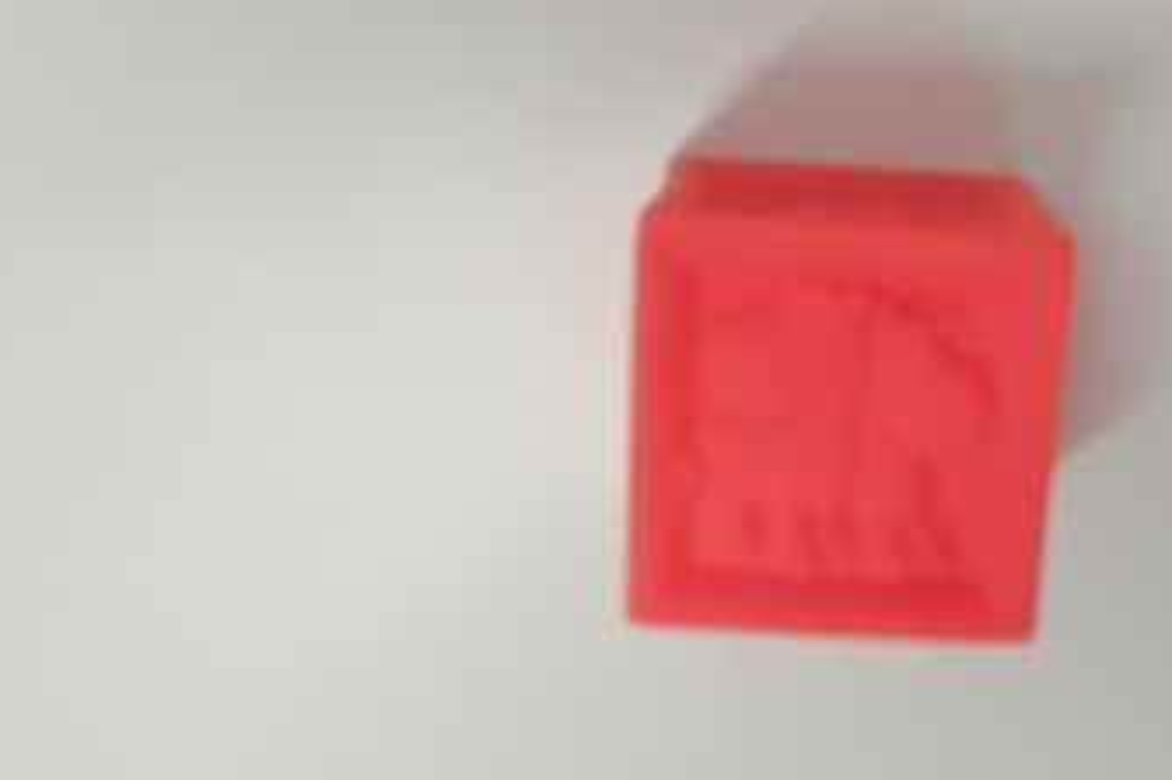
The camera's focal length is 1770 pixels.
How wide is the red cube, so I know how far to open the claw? A grasp on the red cube requires a jaw opening of about 5.3 cm.
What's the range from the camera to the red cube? The depth of the red cube is 22.0 cm.
